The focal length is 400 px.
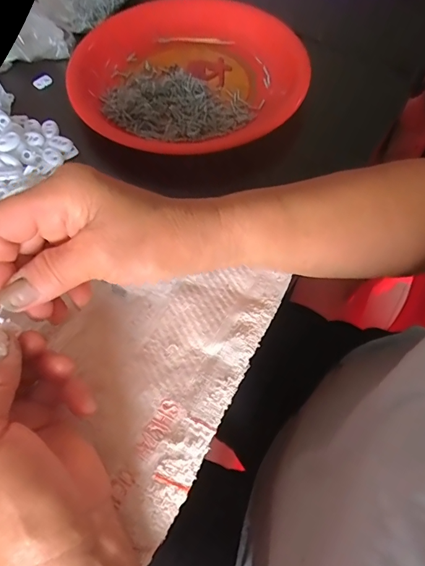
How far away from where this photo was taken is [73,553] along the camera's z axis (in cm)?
17.8

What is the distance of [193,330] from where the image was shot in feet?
0.921

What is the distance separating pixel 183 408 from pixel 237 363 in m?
0.046

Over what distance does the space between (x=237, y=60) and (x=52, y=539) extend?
43.7cm

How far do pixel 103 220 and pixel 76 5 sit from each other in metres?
0.381

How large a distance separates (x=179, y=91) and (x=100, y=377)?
27.6 cm

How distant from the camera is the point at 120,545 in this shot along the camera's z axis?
0.199 m

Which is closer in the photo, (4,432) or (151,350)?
(4,432)

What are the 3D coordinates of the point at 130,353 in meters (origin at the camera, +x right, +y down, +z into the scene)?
(-0.056, 0.048, 0.276)

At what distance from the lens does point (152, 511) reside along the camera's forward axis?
231 millimetres

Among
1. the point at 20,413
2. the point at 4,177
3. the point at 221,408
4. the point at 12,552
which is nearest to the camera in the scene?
the point at 12,552

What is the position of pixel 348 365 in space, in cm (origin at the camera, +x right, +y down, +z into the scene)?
(13.2, 8.0, 39.2)

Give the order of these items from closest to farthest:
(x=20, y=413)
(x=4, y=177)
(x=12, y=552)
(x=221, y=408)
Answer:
(x=12, y=552)
(x=20, y=413)
(x=221, y=408)
(x=4, y=177)

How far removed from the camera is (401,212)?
10.82 inches

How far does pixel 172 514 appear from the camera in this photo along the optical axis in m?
0.234

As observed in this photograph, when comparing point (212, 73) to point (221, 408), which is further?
point (212, 73)

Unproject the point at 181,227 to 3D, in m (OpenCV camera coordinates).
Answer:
(-0.017, -0.030, 0.218)

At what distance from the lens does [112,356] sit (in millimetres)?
276

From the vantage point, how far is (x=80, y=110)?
1.204 feet

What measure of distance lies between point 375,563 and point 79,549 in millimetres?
133

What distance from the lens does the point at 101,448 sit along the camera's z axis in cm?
24.8

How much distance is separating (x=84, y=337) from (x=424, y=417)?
8.52 inches

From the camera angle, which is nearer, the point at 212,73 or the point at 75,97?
the point at 75,97
